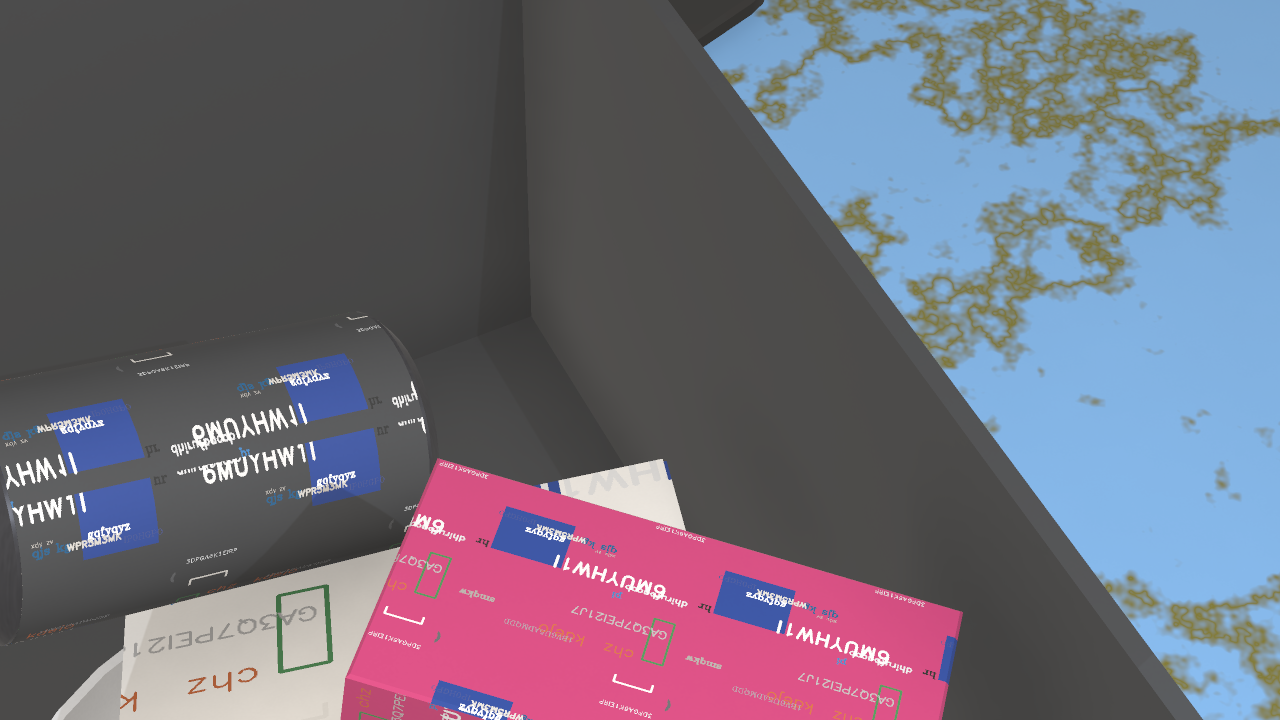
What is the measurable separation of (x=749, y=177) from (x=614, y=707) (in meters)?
0.158

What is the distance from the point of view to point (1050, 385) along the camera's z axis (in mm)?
871

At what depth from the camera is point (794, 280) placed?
64.2 centimetres

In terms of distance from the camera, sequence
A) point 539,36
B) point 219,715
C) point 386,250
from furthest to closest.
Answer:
point 386,250
point 539,36
point 219,715

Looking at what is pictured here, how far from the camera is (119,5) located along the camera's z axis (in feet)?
2.280

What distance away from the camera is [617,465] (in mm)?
842

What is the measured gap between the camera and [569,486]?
0.711m

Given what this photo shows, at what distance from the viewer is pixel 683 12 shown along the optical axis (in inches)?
38.30

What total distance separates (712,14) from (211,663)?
0.400 metres

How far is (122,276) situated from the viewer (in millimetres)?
773

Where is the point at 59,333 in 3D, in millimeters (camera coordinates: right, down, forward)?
(-180, -8, 778)

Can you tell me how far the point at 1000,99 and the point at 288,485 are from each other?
0.411 m

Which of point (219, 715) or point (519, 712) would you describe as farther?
point (219, 715)

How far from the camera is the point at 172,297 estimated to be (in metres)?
0.790

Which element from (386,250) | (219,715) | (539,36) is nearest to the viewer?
(219,715)

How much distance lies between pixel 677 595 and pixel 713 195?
0.138 m

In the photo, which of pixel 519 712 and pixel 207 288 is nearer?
pixel 519 712

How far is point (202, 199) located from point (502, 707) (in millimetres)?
270

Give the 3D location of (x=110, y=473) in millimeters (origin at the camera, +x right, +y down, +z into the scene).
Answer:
(-131, 28, 620)

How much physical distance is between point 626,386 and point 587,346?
3.1cm

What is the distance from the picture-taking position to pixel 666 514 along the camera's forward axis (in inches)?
27.25

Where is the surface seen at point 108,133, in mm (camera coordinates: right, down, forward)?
(-154, -66, 727)
